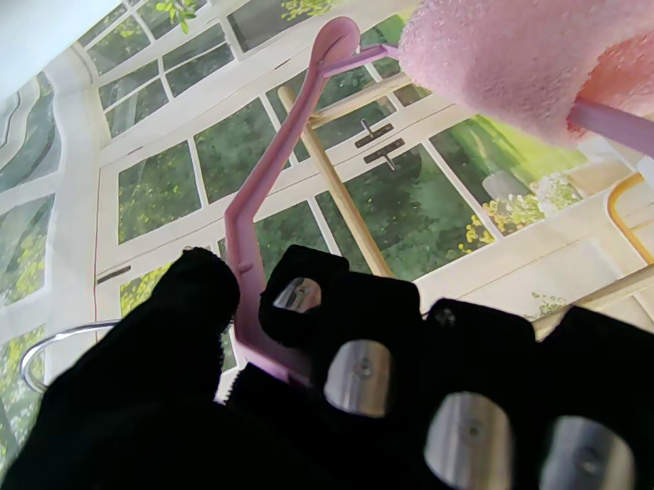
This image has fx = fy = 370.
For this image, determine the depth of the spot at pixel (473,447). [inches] 2.3 inches
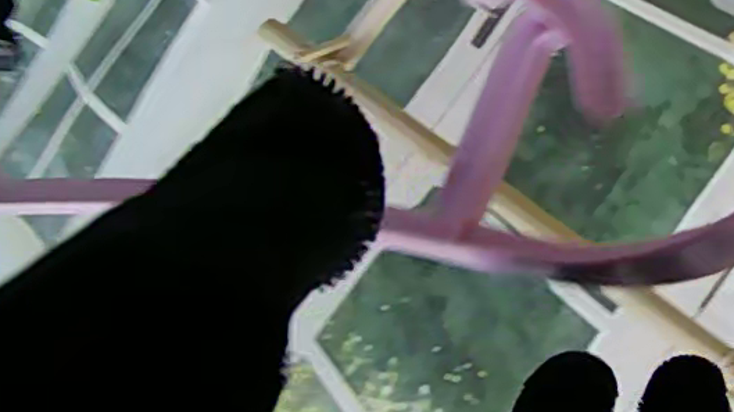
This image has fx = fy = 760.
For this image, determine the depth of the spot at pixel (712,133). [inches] 20.6 inches
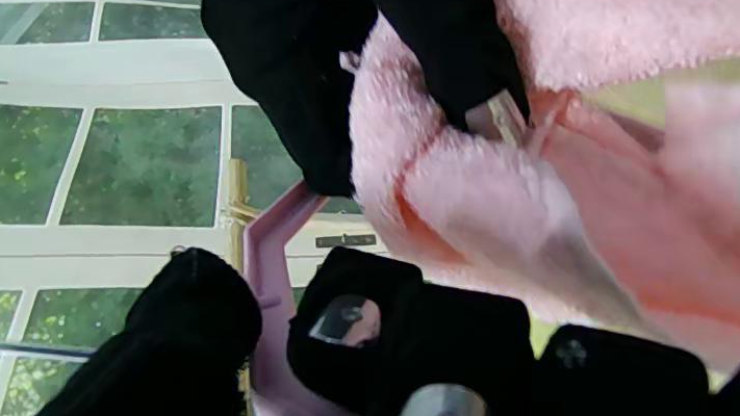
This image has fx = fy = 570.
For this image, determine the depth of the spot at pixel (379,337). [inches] 3.3 inches
